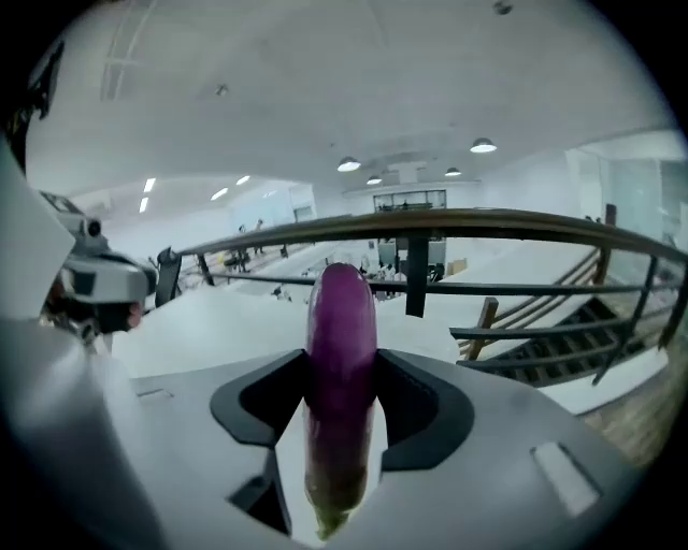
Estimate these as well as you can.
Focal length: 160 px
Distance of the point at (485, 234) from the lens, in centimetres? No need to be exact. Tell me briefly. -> The camera is separated from the point at (485, 234) by 36 cm.
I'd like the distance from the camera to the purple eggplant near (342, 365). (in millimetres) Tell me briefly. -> From the lens, the purple eggplant near (342, 365) is about 101 mm away.
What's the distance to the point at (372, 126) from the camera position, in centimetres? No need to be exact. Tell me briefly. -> The point at (372, 126) appears at a camera distance of 324 cm.
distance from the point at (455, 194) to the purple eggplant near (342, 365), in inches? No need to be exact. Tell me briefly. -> Between the point at (455, 194) and the purple eggplant near (342, 365), the distance is 312 in.
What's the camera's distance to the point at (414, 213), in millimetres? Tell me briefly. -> In this image, the depth of the point at (414, 213) is roughly 417 mm.
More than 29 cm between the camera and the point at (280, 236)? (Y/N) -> Y.
